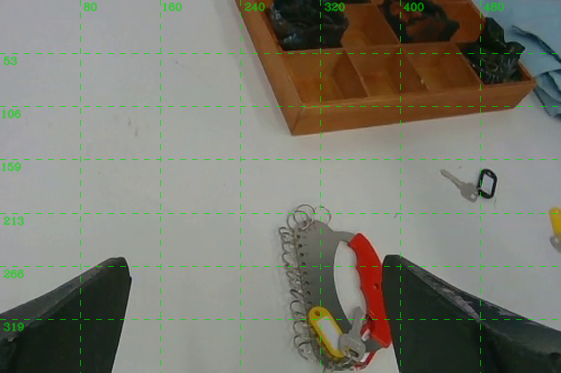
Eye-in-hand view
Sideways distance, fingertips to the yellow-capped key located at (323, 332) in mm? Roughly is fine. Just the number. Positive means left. -59
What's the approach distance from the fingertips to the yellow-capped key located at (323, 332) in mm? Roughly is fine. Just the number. 80
